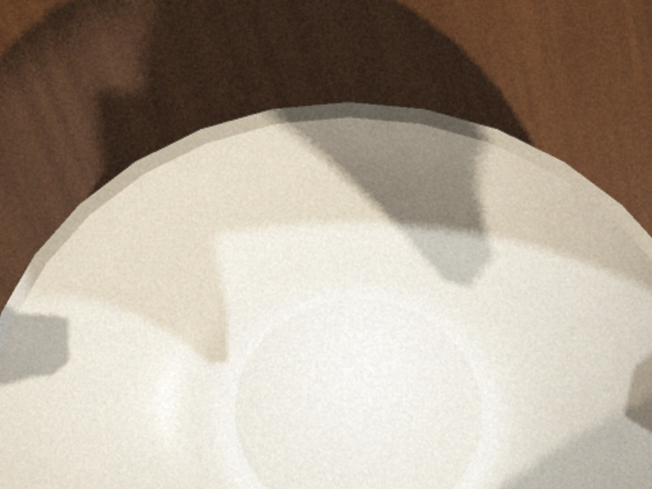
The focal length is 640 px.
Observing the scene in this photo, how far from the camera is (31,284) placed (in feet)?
0.483

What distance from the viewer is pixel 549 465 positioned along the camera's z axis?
0.181 metres

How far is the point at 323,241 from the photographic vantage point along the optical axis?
176mm

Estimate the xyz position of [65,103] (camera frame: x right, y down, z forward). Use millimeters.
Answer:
(-71, -38, 185)

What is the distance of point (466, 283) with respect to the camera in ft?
0.580

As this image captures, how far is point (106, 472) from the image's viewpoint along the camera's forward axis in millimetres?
182

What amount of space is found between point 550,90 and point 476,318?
0.066 metres

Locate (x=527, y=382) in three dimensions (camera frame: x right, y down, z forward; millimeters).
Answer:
(59, 40, 181)

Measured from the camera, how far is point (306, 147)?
148mm

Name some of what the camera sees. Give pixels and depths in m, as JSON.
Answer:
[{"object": "bowl", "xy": [359, 395], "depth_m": 0.189}]

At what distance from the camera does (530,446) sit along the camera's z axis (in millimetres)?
184

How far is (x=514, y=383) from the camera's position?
0.183 meters
